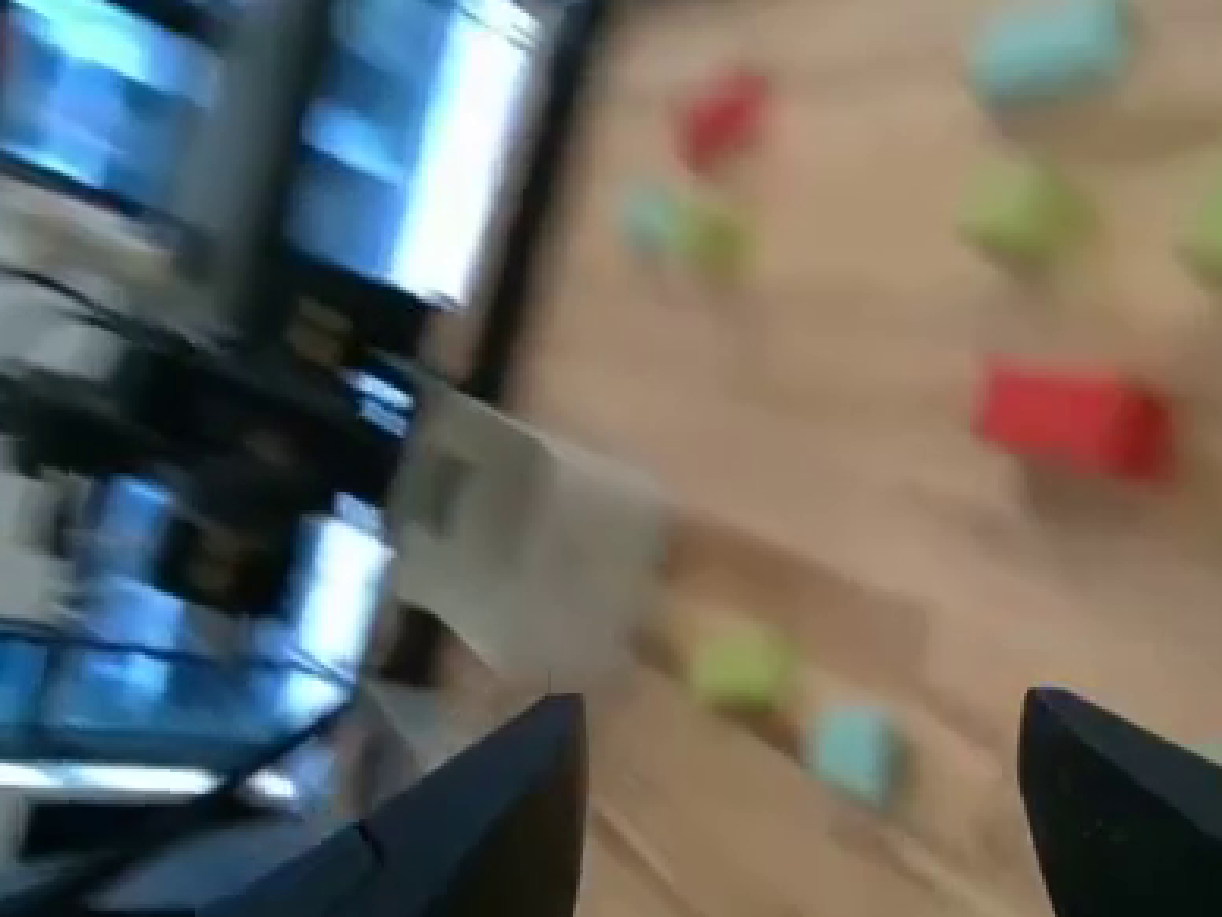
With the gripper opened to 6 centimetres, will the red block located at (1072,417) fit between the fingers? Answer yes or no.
Yes

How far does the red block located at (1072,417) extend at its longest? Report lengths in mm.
Approximately 65 millimetres

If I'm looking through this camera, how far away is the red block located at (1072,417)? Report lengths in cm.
Approximately 33.9 centimetres

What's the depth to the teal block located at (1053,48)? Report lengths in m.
Approximately 0.392 metres

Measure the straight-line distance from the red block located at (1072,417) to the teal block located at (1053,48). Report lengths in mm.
Approximately 159 millimetres

